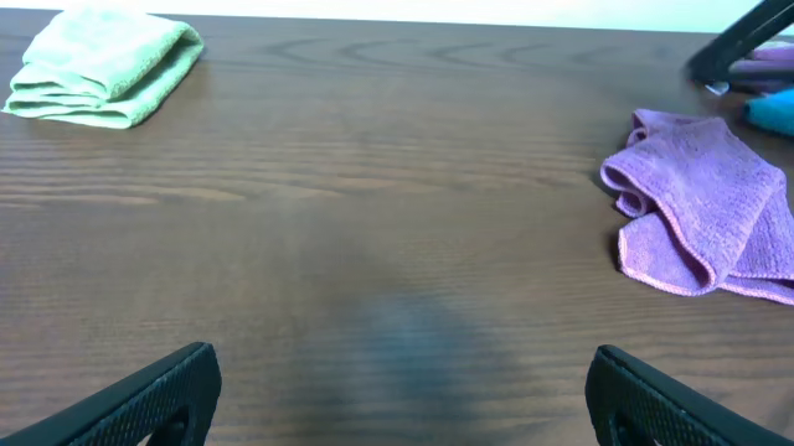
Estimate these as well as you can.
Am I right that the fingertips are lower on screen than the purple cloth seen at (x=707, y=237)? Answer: yes
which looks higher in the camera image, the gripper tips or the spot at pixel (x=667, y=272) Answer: the spot at pixel (x=667, y=272)
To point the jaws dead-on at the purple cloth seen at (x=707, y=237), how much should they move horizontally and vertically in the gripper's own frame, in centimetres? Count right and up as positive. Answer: [21.9, -6.1]
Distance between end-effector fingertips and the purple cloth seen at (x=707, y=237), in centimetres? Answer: 28.9
